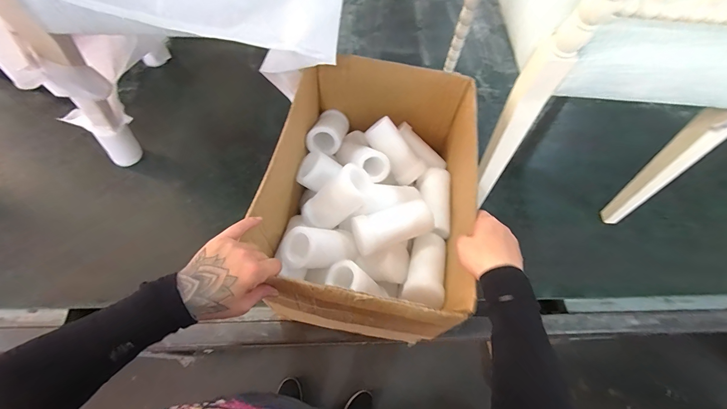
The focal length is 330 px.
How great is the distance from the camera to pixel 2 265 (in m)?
0.772

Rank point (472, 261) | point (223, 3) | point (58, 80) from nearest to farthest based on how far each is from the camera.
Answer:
point (472, 261), point (223, 3), point (58, 80)

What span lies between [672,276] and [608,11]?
29.40 inches

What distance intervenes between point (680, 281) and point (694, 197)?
25.4 centimetres

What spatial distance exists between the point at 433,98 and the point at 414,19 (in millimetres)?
710

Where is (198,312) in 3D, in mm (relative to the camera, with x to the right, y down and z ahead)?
(-180, 117, 357)

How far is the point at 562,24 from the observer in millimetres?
471

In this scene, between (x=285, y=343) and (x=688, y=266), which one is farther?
(x=688, y=266)

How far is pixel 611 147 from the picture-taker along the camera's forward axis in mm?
1011

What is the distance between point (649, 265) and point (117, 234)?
4.480 feet

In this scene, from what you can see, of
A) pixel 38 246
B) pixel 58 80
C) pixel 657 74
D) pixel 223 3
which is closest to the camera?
pixel 223 3

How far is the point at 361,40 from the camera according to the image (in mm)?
1139

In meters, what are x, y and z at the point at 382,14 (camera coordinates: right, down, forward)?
(0.069, -0.694, 1.196)

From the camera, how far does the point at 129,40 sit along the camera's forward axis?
30.29 inches

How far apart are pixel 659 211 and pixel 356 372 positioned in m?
1.138

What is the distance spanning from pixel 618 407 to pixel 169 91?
2.047 metres

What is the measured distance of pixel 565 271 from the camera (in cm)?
81.7

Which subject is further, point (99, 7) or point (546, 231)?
point (546, 231)

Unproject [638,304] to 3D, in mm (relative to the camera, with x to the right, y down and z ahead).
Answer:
(667, 241, 793)

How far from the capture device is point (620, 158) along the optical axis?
99.1 centimetres

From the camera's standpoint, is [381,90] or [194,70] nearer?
[381,90]

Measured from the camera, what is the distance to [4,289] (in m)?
0.752

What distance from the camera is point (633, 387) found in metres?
1.299
